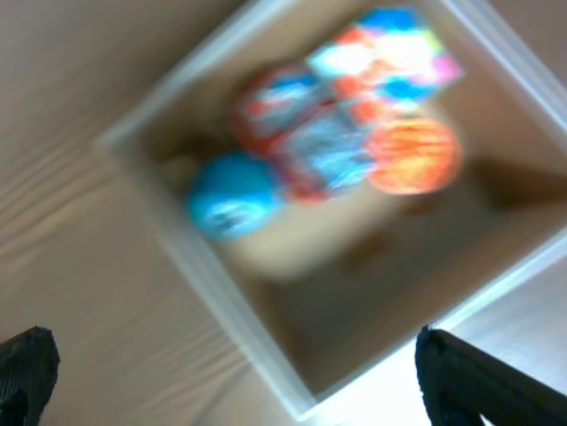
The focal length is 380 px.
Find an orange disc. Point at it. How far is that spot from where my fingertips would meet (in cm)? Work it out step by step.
Where the fingertips would meet: pixel (228, 349), depth ~ 9.5 cm
Orange disc: pixel (414, 147), depth ~ 23.8 cm
Ahead = object depth - fingertip depth = 23.8 - 9.5 = 14.3 cm
Right of the fingertips ~ 11.4 cm
Down from the fingertips ~ -7.5 cm
Straight-line distance = sqrt(ahead**2 + right**2 + down**2) = sqrt(14.3**2 + 11.4**2 + (-7.5)**2) = 19.8 cm
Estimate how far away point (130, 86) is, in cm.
32.3
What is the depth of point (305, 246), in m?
0.296
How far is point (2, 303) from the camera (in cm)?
34.0
